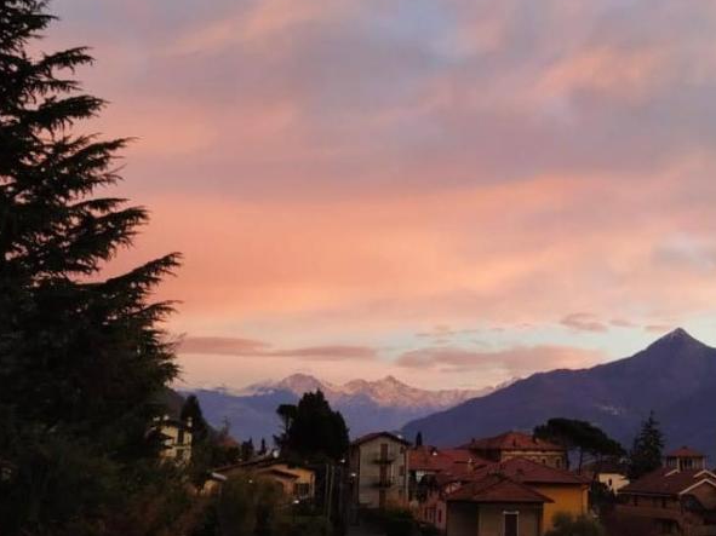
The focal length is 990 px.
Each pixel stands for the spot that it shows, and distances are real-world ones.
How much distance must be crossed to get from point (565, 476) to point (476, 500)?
7545 mm

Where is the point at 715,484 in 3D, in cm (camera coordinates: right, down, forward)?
(2500, 1530, 6656)

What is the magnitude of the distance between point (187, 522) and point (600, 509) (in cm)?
5238

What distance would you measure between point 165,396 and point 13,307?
5.41 m

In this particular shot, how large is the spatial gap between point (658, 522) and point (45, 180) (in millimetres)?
48823

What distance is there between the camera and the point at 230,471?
237ft

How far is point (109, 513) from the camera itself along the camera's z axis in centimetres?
1924

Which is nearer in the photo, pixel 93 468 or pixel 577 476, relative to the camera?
pixel 93 468

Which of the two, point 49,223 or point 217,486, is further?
point 217,486

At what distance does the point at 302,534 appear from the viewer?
5419cm

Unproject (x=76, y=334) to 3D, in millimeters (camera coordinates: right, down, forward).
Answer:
(-5621, 1356, 21315)

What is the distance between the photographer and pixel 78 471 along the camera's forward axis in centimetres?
1870

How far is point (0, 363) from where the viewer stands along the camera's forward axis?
19.0 meters

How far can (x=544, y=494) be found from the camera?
53279 mm

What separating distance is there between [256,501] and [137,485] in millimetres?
29076

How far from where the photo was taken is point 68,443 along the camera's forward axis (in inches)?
744

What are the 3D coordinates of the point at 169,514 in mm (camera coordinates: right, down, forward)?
(-3695, 4946, 20654)

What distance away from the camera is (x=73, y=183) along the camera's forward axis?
21947 mm

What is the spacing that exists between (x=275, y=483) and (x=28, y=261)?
3562 centimetres

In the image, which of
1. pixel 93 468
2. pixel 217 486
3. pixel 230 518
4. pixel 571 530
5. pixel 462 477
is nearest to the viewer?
pixel 93 468

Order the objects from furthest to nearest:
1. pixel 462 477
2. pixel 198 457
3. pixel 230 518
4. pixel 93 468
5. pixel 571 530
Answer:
pixel 462 477
pixel 230 518
pixel 571 530
pixel 198 457
pixel 93 468

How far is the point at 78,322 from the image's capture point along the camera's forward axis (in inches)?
842

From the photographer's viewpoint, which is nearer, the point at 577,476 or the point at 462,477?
the point at 577,476
